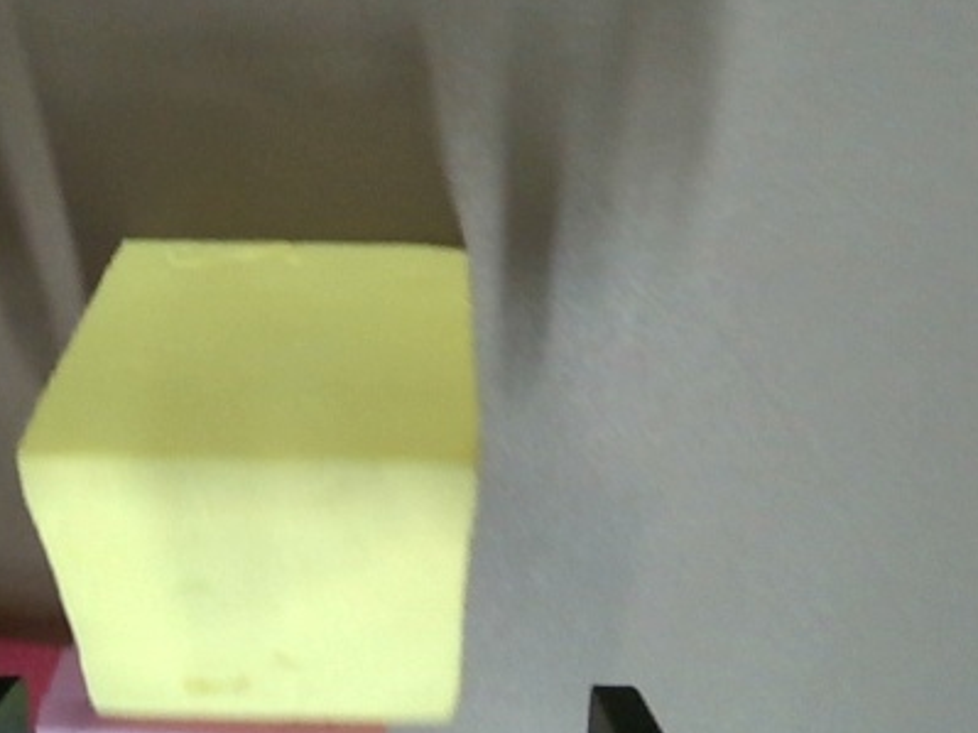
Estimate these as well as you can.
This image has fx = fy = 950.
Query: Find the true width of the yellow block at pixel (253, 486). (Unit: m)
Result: My estimate is 0.060 metres.
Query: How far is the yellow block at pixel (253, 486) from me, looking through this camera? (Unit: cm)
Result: About 12.5 centimetres from the camera.
